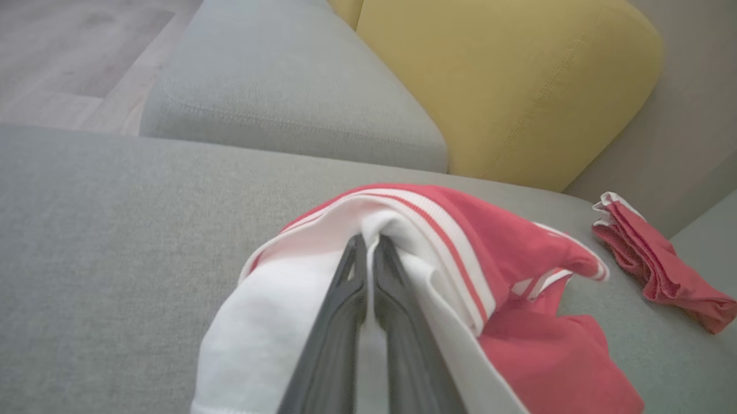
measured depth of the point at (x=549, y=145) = 55.9 cm
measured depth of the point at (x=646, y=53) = 47.2 cm
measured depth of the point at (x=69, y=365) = 12.0 cm
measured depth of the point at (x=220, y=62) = 46.2 cm
